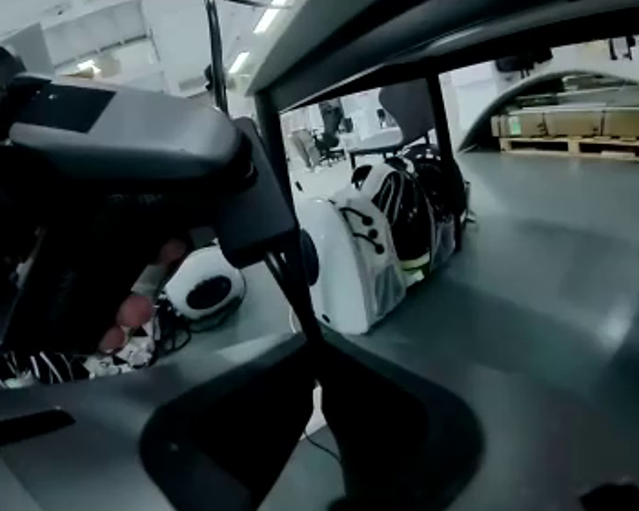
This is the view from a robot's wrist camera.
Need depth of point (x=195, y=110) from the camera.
Approx. 78 mm.
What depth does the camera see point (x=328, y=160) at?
Approx. 4964 mm.
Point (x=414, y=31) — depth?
Approx. 160 mm.
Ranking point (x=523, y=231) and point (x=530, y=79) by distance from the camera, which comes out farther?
Point (x=530, y=79).
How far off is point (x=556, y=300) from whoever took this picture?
Approx. 666 mm.
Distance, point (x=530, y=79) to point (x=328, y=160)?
Approx. 3887 mm.
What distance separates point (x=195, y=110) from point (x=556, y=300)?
Approx. 949 mm.
